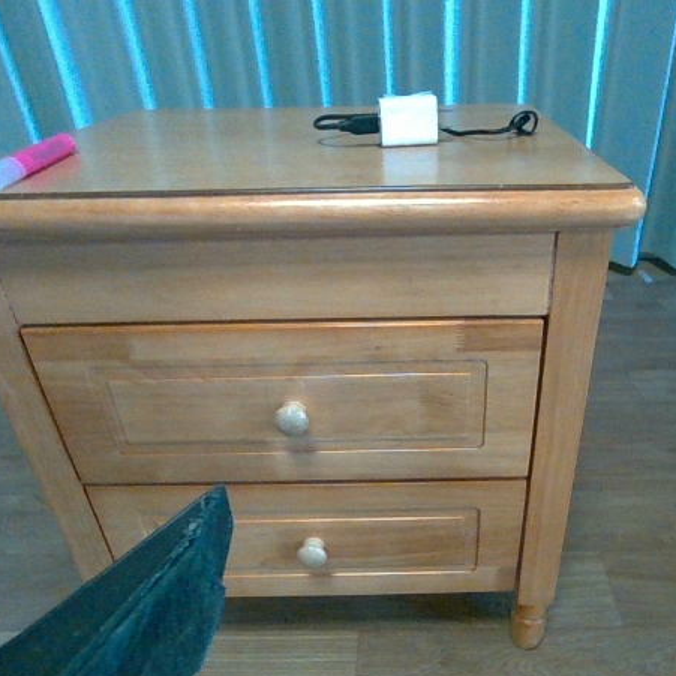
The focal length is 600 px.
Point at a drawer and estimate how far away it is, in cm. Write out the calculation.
Pixel: (402, 400)
Endpoints: (51, 406), (533, 398)
Apparent size = √((533 - 51)² + (406 - 398)²) = 482 px
Physical size ≈ 36.8 cm
Distance from the camera = focal length · physical size / apparent size = 600 · 36.8 / 482 = 45.8 cm
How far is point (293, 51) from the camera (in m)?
1.25
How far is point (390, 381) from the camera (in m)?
0.45
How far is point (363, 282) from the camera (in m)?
0.41
